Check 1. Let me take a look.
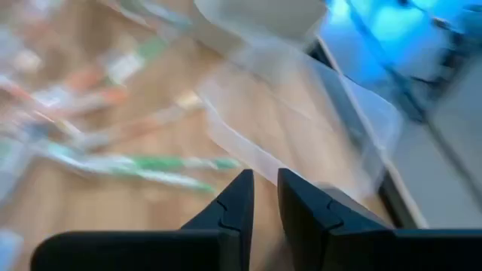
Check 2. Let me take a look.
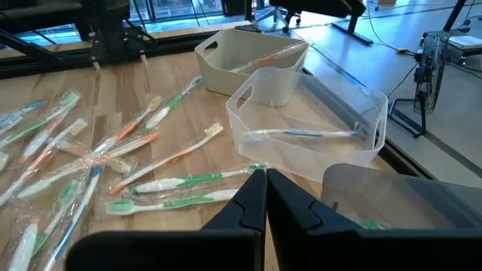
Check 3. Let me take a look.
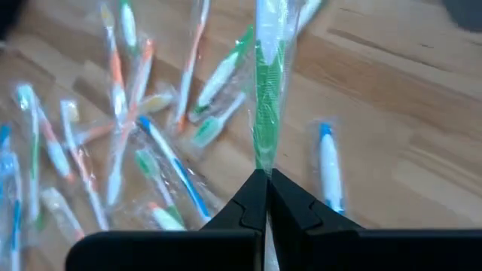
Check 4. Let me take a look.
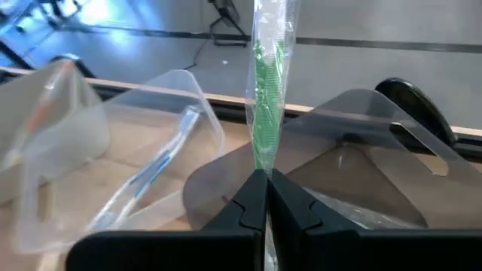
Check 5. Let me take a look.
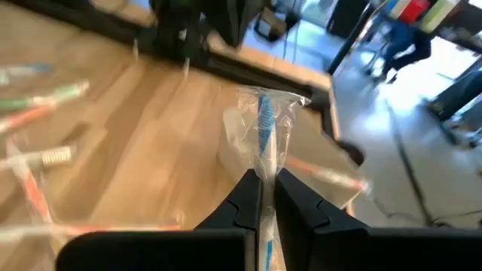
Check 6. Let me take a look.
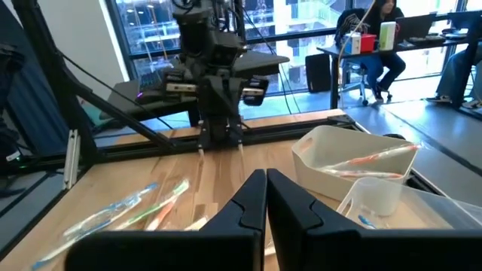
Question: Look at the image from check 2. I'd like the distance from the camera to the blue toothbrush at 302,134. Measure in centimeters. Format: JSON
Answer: {"estimate_cm": 39.5}

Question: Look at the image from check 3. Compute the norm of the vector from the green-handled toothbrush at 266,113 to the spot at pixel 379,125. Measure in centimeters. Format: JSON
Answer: {"estimate_cm": 12.0}

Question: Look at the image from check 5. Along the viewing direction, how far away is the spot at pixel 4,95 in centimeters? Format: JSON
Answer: {"estimate_cm": 34.0}

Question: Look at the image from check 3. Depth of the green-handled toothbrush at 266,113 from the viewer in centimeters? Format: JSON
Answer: {"estimate_cm": 10.4}

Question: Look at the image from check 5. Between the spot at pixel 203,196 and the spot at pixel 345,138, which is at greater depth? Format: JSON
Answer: {"estimate": "spot at pixel 345,138"}

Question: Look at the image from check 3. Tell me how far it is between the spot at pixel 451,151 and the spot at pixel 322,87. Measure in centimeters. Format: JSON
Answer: {"estimate_cm": 9.9}

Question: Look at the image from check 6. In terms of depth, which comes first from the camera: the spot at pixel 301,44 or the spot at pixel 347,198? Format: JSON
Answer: {"estimate": "spot at pixel 347,198"}

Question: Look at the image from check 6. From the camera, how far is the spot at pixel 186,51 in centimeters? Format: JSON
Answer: {"estimate_cm": 42.8}

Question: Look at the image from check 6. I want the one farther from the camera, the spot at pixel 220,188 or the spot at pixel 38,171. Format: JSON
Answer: {"estimate": "spot at pixel 38,171"}

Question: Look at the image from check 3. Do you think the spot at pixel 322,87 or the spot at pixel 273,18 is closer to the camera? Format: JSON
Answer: {"estimate": "spot at pixel 273,18"}

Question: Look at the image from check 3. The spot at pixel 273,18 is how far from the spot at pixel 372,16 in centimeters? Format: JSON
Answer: {"estimate_cm": 14.2}

